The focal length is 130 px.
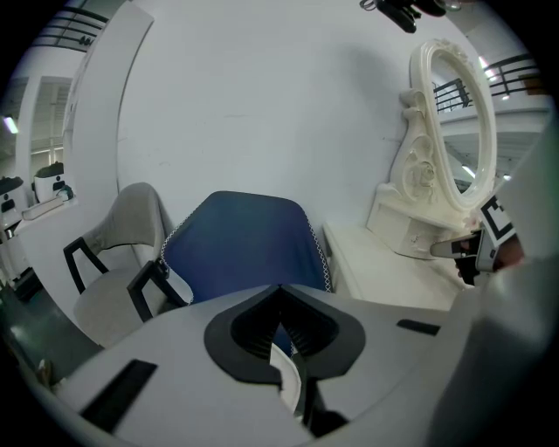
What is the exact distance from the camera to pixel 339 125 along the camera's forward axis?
0.886 feet

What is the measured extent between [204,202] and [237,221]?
12.4cm

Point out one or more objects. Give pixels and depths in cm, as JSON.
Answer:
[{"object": "blue chair", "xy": [240, 240], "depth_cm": 32.4}]

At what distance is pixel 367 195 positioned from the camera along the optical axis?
0.32 m

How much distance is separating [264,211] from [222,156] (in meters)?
0.20

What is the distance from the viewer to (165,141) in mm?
334

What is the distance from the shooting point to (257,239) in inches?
12.62

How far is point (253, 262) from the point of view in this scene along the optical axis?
0.32 meters

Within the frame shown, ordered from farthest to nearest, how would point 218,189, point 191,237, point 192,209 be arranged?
1. point 192,209
2. point 218,189
3. point 191,237

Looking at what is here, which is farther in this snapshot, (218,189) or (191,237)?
(218,189)

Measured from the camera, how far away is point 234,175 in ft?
1.14

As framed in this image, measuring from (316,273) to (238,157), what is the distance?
0.35m

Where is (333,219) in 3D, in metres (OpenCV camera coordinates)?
(0.152, -0.006, 0.353)

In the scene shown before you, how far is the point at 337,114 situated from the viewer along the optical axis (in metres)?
0.26

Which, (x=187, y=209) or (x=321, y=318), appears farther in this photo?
(x=187, y=209)

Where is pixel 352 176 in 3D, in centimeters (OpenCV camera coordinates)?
(19.1, -11.7, 30.8)

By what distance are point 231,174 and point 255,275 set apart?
0.924 feet

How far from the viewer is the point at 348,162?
0.978ft
